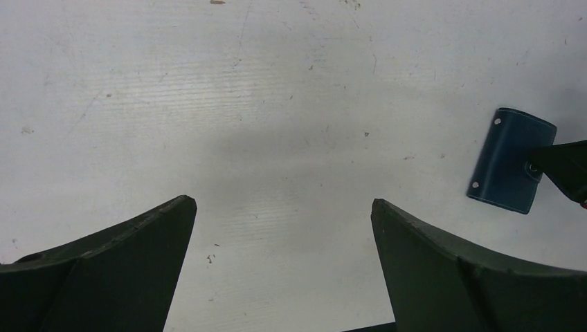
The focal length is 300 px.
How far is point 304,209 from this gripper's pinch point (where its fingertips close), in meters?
0.161

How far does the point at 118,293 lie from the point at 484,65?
0.379 metres

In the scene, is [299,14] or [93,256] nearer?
[93,256]

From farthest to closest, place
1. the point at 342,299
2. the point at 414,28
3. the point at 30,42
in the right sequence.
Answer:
the point at 342,299, the point at 414,28, the point at 30,42

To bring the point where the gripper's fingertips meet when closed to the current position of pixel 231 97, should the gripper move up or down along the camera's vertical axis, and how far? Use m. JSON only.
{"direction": "up", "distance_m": 0.083}

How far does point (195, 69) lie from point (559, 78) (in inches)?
15.78

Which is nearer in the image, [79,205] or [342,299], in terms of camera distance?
[79,205]

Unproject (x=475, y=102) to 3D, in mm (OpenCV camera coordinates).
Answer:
(202, -73, 325)

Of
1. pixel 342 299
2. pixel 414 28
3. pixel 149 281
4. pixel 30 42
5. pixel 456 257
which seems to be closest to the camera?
pixel 456 257

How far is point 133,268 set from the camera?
3.70 inches

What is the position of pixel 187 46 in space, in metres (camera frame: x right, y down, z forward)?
(-0.092, -0.109, 0.263)

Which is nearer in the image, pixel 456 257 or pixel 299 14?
pixel 456 257

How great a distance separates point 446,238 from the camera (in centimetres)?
9.3

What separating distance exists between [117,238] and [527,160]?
0.393 m

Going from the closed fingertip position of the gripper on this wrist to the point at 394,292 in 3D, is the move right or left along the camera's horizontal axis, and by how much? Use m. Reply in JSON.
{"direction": "right", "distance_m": 0.045}

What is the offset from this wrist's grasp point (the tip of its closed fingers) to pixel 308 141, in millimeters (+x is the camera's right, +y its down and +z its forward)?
(21, -45, 147)

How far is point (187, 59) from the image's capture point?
0.264m

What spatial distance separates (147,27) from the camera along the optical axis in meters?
0.254

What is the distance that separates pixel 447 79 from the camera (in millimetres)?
314

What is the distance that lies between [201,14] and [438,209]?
314 mm

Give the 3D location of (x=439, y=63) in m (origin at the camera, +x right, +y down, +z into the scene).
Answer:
(0.154, -0.111, 0.310)

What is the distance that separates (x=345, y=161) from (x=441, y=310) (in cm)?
23.3

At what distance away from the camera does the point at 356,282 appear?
333 mm

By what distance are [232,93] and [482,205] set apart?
0.308 metres

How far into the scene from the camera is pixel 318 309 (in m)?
0.329

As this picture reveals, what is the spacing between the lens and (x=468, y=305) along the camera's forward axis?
6.8cm

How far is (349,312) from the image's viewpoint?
1.107 ft
